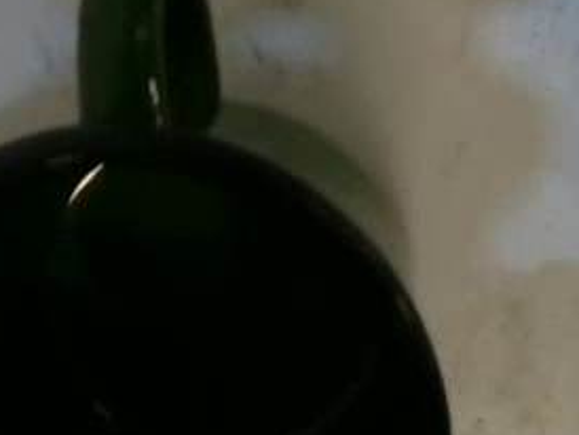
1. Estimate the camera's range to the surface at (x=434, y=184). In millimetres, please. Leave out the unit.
246
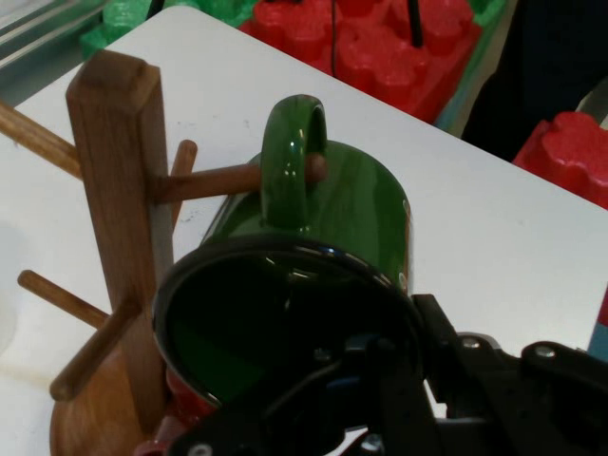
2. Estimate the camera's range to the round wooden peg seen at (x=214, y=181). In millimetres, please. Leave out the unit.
191
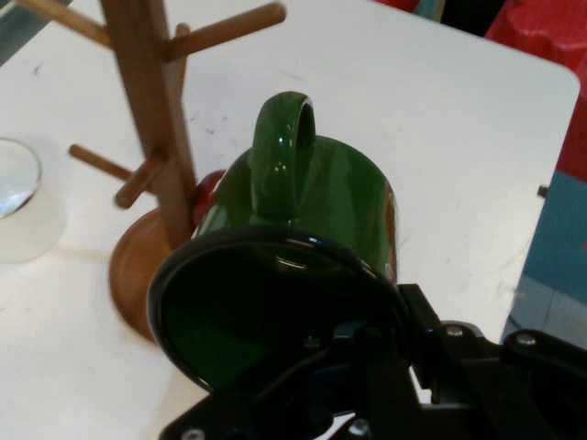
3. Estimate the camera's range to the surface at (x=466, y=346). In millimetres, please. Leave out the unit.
131
